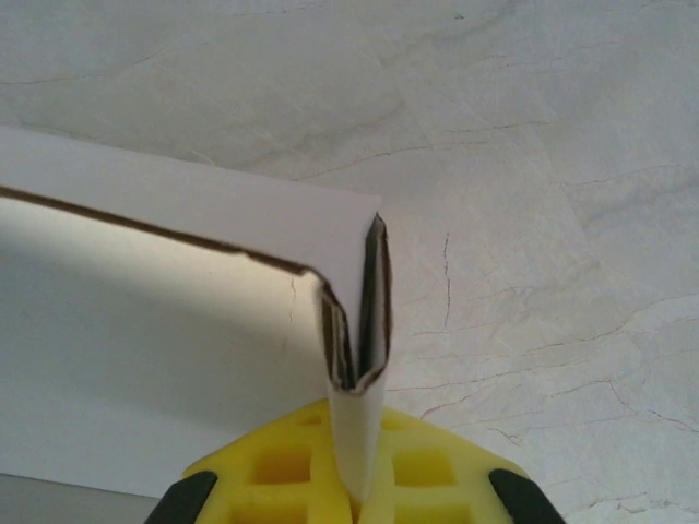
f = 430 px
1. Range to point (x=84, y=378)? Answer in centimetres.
18.5
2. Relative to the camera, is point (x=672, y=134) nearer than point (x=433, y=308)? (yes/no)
No
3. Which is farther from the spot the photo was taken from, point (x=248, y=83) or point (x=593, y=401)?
point (x=593, y=401)
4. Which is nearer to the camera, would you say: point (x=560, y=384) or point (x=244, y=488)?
point (x=244, y=488)
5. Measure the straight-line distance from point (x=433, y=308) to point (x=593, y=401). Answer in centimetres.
11.0
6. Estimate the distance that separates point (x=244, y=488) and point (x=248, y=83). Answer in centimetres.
17.3
